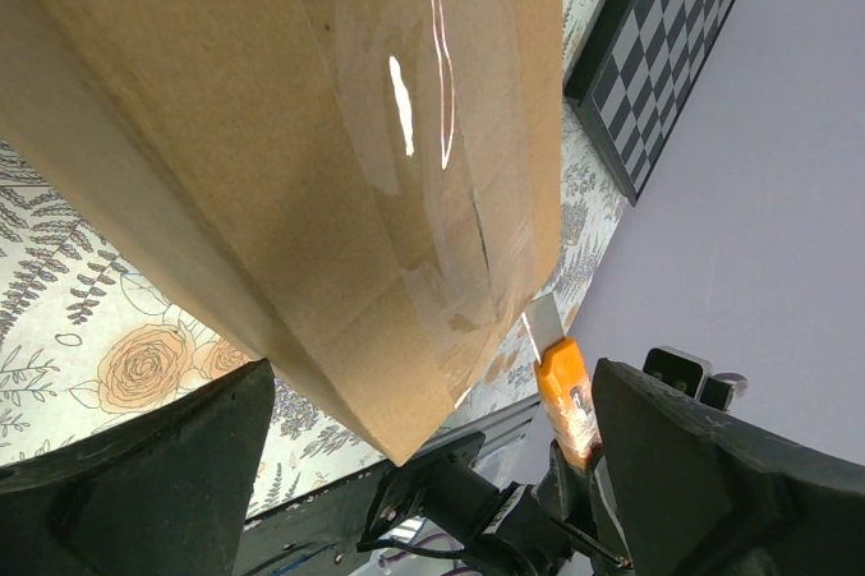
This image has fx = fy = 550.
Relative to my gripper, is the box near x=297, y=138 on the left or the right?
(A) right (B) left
(B)
